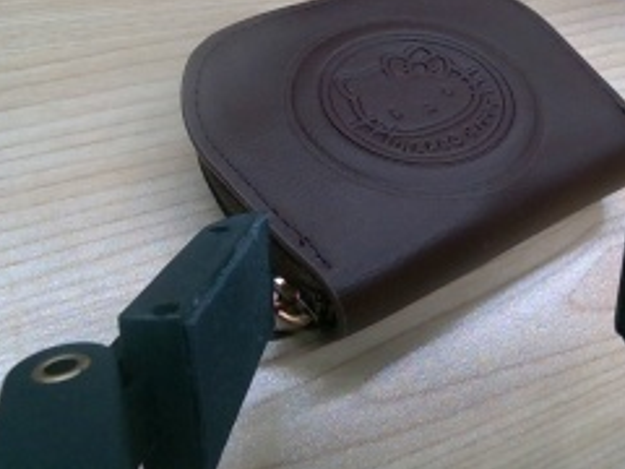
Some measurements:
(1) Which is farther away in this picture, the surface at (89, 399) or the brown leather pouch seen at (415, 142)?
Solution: The brown leather pouch seen at (415, 142) sits farther back.
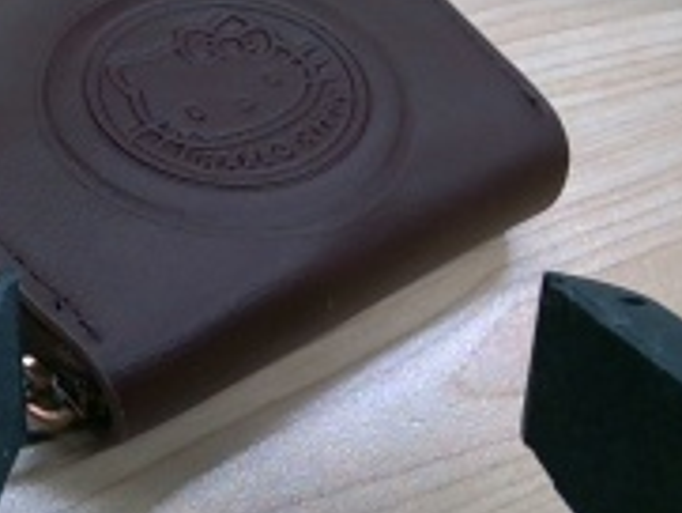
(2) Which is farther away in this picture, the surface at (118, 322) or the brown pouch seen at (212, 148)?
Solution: The brown pouch seen at (212, 148) sits farther back.
